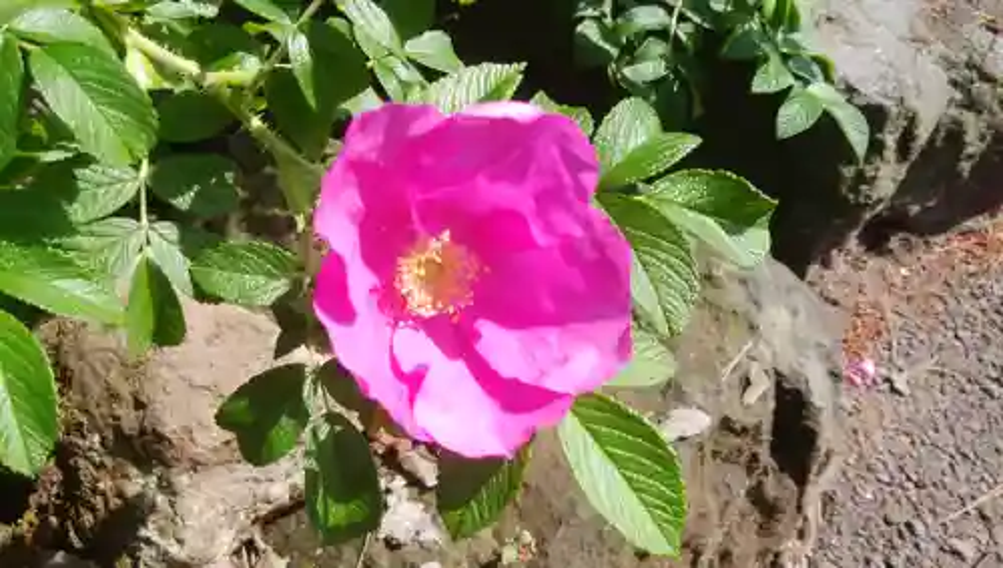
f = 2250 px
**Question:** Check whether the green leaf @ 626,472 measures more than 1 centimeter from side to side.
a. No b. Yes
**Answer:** b. Yes

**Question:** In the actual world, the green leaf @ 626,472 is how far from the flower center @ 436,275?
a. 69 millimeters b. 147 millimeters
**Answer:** a. 69 millimeters

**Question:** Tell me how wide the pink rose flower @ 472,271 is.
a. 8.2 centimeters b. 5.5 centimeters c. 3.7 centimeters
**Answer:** a. 8.2 centimeters

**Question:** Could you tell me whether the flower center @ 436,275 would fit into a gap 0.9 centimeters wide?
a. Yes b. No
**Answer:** b. No

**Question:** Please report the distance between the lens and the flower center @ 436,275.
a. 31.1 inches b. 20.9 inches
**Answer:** b. 20.9 inches

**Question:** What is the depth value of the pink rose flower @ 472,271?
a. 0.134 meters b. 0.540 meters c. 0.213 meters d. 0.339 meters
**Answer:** b. 0.540 meters

